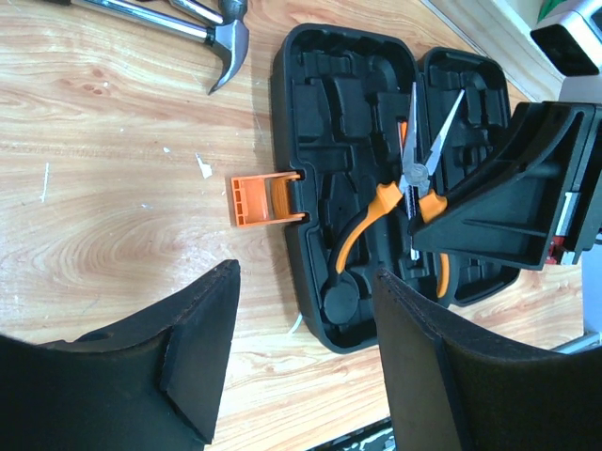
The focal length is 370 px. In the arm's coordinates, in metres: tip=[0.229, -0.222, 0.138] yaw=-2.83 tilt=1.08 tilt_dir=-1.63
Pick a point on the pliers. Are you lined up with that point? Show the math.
Pliers: pixel (414, 179)
Going straight down, the gripper lands at: (204, 267)
Gap right in the image ≈ 0.113 m
Gap up in the image ≈ 0.062 m
Image right, in the arm's axes = (cos(yaw), sin(yaw)) = (cos(-2.83), sin(-2.83)) = (-0.952, -0.307)
Image up, in the arm's axes = (-sin(yaw), cos(yaw)) = (0.307, -0.952)
Move = gap right × image right + gap up × image up = 0.113 × (-0.952, -0.307) + 0.062 × (0.307, -0.952) = (-0.089, -0.094) m
Target = tip + move = (0.229, -0.222) + (-0.089, -0.094) = (0.140, -0.316) m
Distance to move = √((-0.089)² + (-0.094)²) = 0.129 m
Lined up (within 0.02 m)? 0.129 ≥ 0.02, so no
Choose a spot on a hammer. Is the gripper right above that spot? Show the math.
Hammer: pixel (224, 42)
Going straight down, the gripper lands at: (204, 267)
Gap right in the image ≈ -0.002 m
Gap up in the image ≈ 0.152 m
Image right, in the arm's axes = (cos(yaw), sin(yaw)) = (cos(-2.83), sin(-2.83)) = (-0.952, -0.307)
Image up, in the arm's axes = (-sin(yaw), cos(yaw)) = (0.307, -0.952)
Move = gap right × image right + gap up × image up = -0.002 × (-0.952, -0.307) + 0.152 × (0.307, -0.952) = (0.049, -0.144) m
Target = tip + move = (0.229, -0.222) + (0.049, -0.144) = (0.278, -0.366) m
Distance to move = √(0.049² + (-0.144)²) = 0.152 m
Lined up (within 0.02 m)? 0.152 ≥ 0.02, so no
